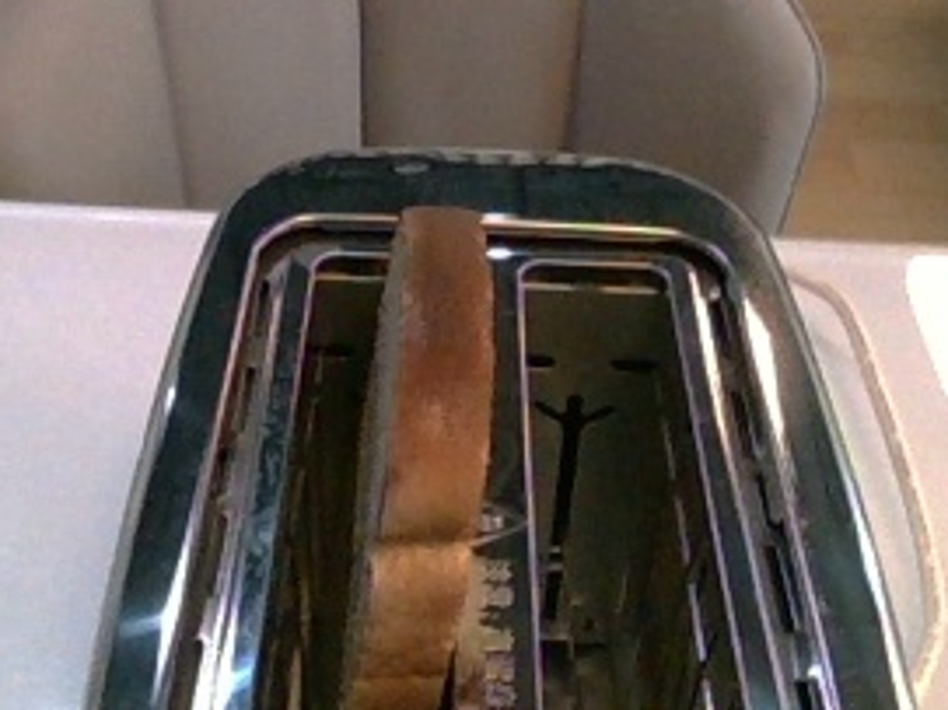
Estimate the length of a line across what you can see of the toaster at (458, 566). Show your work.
Real size ≈ 15.4 cm
Endpoints: (117, 566), (876, 566)
Size in pixels = 876 − 117 = 759 px
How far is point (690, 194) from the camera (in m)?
0.389
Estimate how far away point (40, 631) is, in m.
0.506
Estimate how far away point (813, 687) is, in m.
0.260
